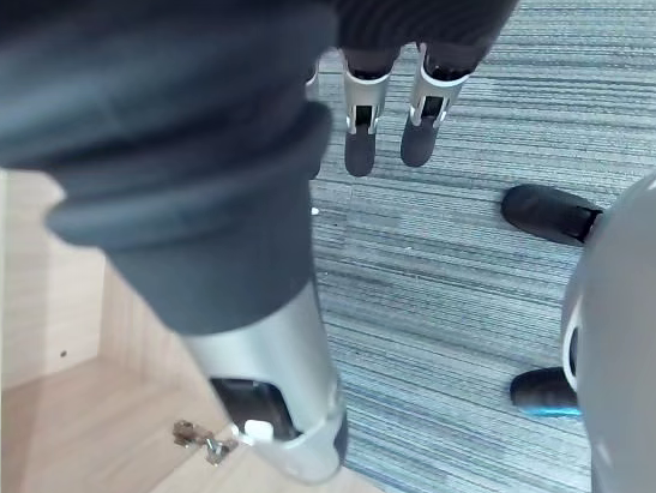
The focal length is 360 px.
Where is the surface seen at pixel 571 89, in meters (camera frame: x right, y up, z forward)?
(0.337, 0.218, 0.518)

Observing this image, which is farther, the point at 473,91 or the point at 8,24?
the point at 473,91

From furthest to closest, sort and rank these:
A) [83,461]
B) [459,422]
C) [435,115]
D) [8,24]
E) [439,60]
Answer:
[459,422]
[83,461]
[435,115]
[439,60]
[8,24]

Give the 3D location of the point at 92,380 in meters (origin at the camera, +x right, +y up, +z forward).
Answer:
(-0.433, -0.248, 0.653)

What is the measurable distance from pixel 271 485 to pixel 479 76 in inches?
26.70

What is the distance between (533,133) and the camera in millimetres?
537

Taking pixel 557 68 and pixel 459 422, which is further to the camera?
pixel 459 422

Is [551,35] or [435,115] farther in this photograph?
[551,35]

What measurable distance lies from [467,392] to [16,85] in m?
0.66

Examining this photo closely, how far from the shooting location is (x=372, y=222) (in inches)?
24.58

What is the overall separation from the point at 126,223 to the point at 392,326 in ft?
2.02

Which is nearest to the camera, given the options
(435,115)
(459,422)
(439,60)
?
(439,60)

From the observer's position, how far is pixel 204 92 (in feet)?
0.12

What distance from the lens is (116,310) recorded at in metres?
0.72

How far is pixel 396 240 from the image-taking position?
2.011ft

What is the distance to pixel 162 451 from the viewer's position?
0.52 m

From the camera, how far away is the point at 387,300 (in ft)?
2.05

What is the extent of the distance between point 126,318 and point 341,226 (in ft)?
1.54

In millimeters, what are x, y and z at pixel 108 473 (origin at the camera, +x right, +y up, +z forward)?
(-291, -301, 467)

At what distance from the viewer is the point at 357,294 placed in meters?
0.64

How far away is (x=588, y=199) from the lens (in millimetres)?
521

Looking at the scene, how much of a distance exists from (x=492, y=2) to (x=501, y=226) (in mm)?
549

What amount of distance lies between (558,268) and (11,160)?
622 millimetres
